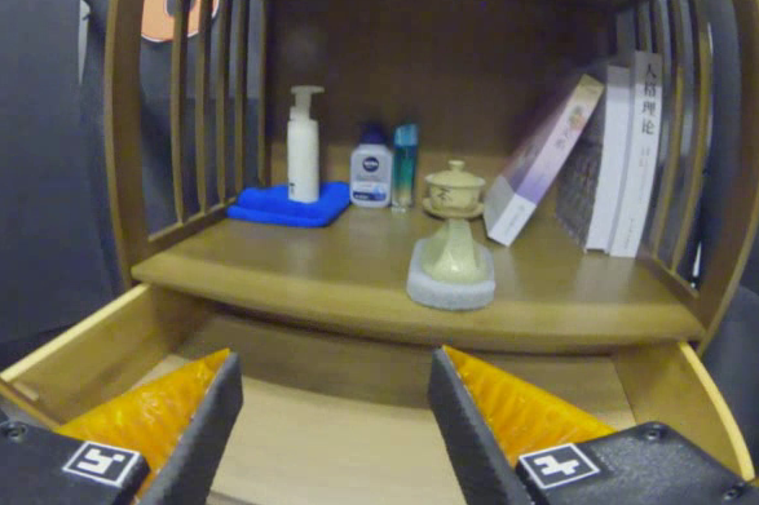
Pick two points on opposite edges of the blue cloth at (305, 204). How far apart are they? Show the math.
True size ≈ 15.9 cm
Opposite edges: (233, 204), (348, 204)
Size in pixels = 348 − 233 = 115 px
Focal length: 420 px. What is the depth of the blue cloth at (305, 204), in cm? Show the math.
Distance from the camera = focal length × true size / size in pixels = 420 × 15.9 / 115 = 58.1 cm
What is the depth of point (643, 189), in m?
0.386
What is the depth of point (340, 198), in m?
0.611
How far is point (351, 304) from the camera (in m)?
0.327
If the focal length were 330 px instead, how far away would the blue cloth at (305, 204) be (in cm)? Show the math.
Distance from the camera = focal length × true size / size in pixels = 330 × 15.9 / 115 = 45.6 cm
